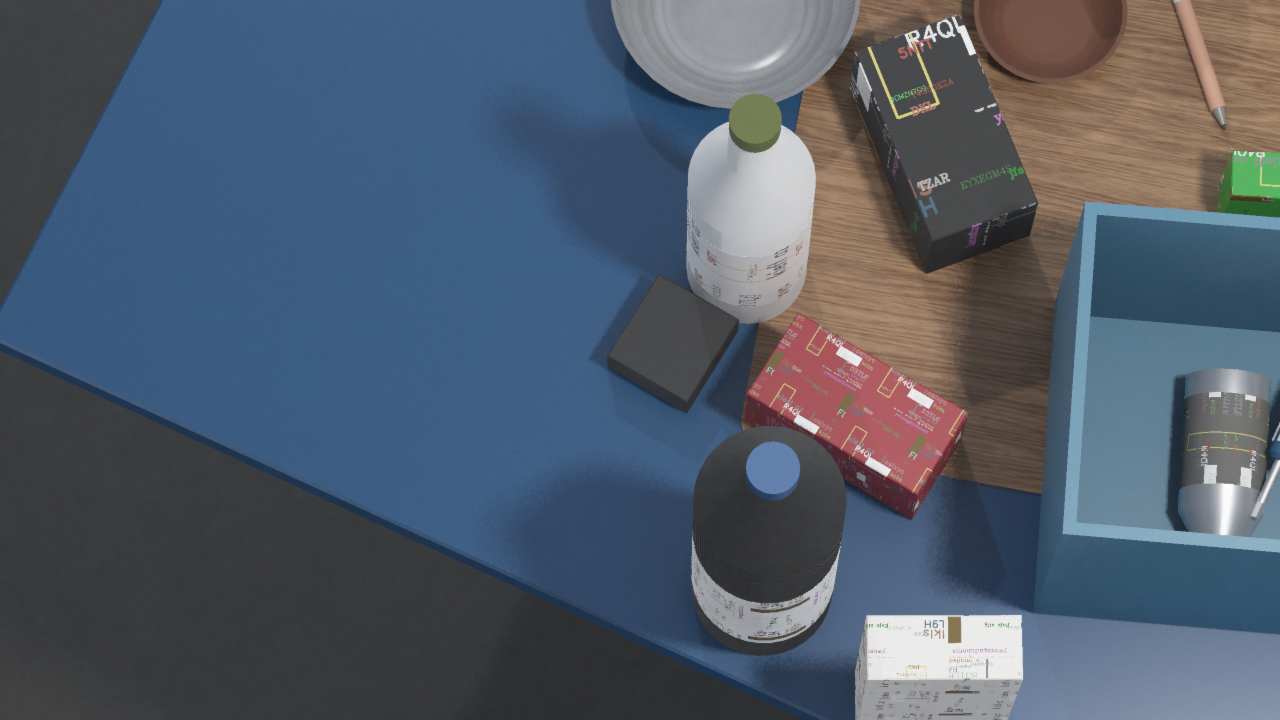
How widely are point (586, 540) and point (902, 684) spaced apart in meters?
0.275

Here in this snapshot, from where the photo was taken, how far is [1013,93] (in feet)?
9.727

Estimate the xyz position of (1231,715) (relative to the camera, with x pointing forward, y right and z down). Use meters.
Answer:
(2.861, 0.364, 0.219)

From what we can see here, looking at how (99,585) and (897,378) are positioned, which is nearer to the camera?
(897,378)

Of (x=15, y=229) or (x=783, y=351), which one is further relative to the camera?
(x=15, y=229)

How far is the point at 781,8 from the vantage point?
9.764 ft

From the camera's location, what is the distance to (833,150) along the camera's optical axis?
116.36 inches

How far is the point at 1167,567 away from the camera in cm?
272.3

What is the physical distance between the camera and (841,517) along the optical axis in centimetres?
265.3

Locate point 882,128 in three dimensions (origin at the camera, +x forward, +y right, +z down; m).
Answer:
(2.896, 0.151, -0.144)

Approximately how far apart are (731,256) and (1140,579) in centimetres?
31.1

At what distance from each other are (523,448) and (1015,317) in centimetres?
32.1

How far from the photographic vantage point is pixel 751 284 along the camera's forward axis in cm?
283.9

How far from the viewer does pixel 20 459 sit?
364.4cm

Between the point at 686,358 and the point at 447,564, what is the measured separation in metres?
0.766

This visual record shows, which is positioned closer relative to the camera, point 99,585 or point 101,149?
point 101,149

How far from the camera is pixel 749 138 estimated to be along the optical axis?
2642 millimetres
